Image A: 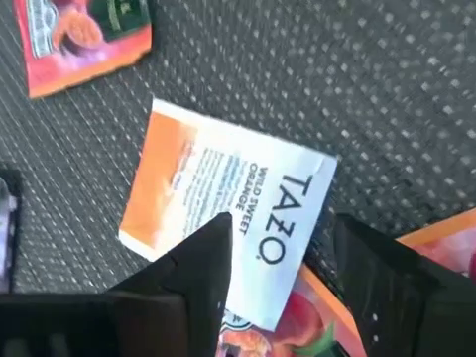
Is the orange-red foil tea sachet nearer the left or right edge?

Left.

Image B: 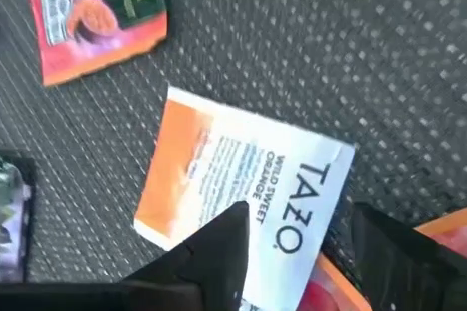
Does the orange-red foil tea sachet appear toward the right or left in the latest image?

Left.

